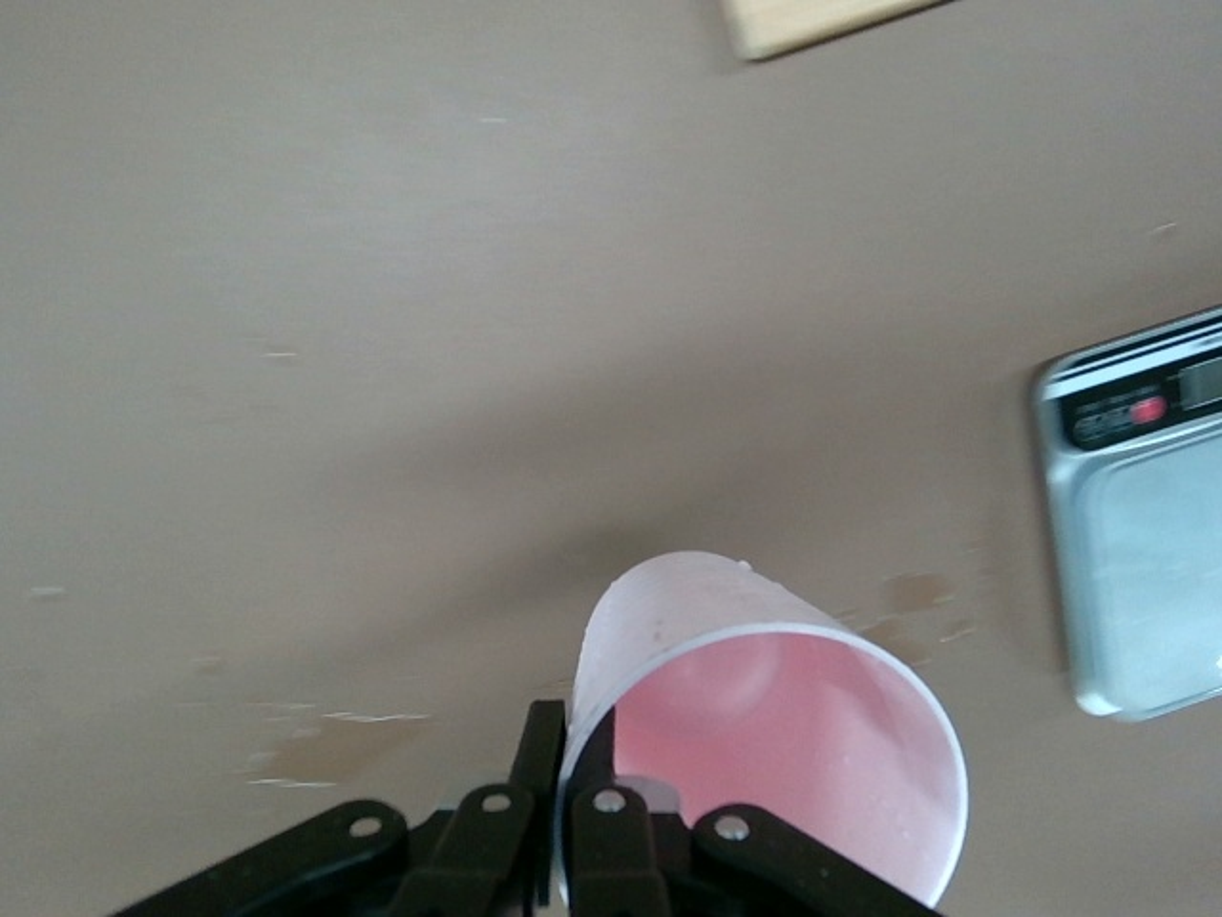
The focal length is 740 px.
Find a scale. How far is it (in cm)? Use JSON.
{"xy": [1131, 405], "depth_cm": 35.8}
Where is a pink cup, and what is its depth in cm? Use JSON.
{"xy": [749, 698], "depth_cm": 22.7}
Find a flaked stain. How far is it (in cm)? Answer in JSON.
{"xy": [913, 591], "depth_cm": 39.3}
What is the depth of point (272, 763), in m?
0.371
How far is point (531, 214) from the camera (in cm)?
32.6
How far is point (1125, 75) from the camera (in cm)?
34.3
